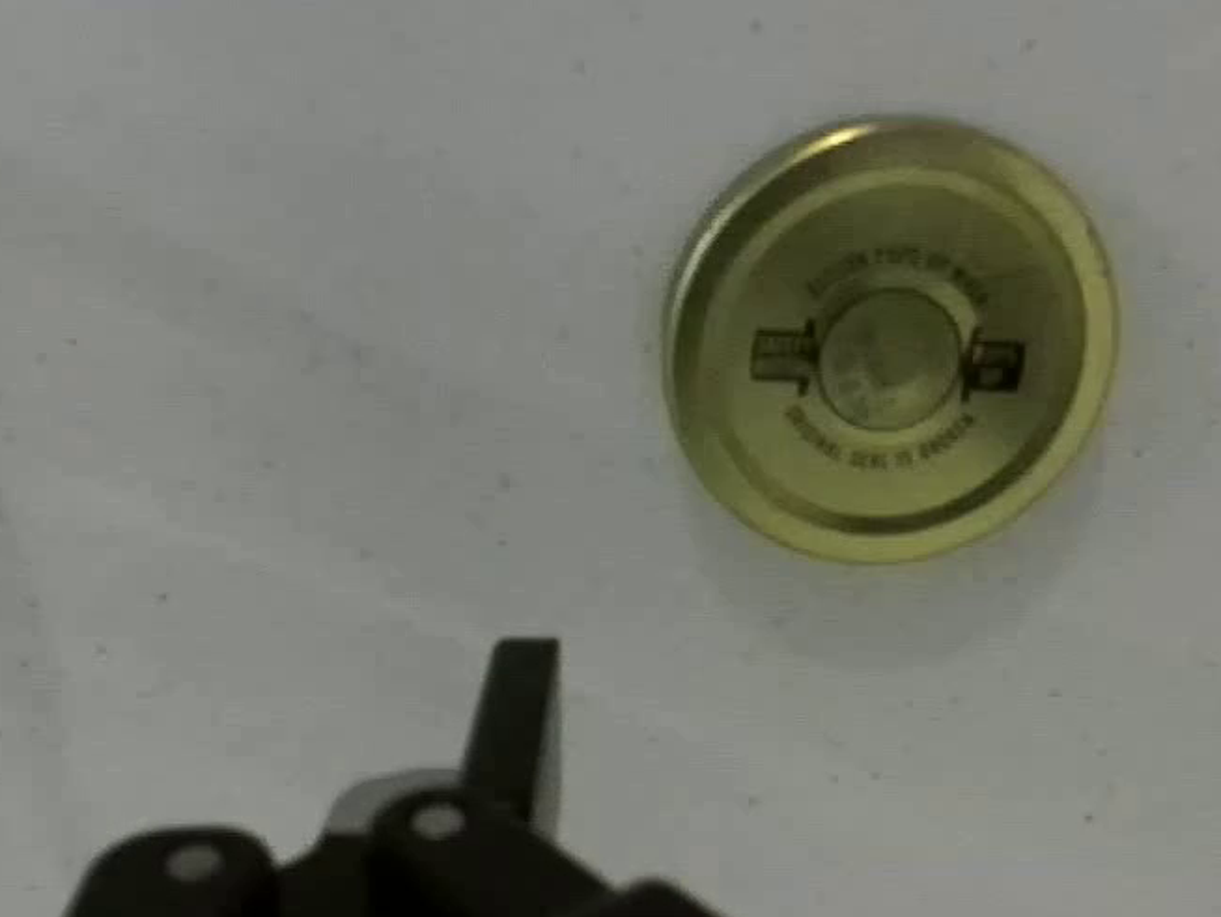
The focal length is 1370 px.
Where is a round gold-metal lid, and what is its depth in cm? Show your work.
Pixel: (891, 333)
Edges: (669, 339), (1115, 339)
Span in the image = 1115 − 669 = 446 px
Real span ≈ 6.6 cm
Depth = focal length × real span / span in the image = 1370 × 6.6 / 446 = 20.3 cm
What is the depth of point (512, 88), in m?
0.193
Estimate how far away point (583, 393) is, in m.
0.212
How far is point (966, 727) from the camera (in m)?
0.241
